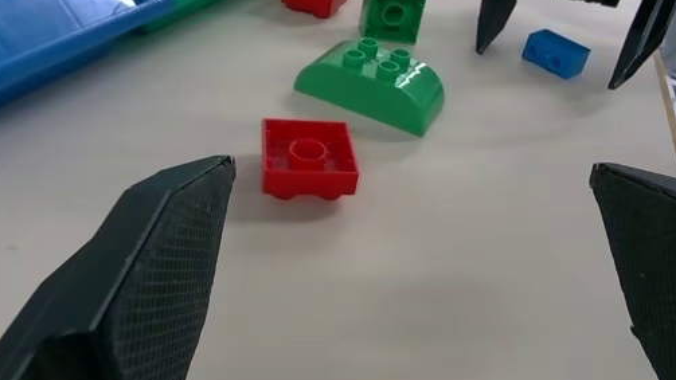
### If the photo were rotated 90 degrees clockwise, would the blue brick at column 561, row 55 appear above or below the green block at column 379, row 82? Return JSON.
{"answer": "below"}

### Is the sign of range_to(the red block at column 311, row 161) minus range_to(the blue brick at column 561, row 55) negative or positive? Return JSON.
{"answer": "negative"}

### If you cropped rows off the bottom of the photo one at a time, which of the red block at column 311, row 161 or the green block at column 379, row 82 would disappear first? Return JSON.
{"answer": "the red block"}

### From the camera's spot, on which side of the blue brick at column 561, row 55 should I tell someone to look for the red block at column 311, row 161, right or left? Return JSON.
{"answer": "left"}

